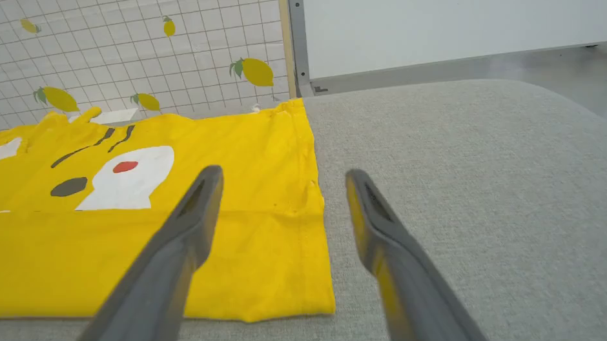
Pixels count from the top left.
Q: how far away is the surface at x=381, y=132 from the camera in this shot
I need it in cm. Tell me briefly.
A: Maybe 32.9 cm.
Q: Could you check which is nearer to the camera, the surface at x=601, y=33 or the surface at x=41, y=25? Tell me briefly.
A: It looks like the surface at x=41, y=25 is nearer.
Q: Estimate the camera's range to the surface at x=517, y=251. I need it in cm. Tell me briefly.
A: Somewhere near 22.0 cm.
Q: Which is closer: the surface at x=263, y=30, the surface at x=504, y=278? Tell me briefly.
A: The surface at x=504, y=278.
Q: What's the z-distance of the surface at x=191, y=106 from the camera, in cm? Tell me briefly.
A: About 92.7 cm from the camera.
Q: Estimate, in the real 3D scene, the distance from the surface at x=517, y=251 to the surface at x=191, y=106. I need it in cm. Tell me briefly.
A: Roughly 88.5 cm in a straight line.
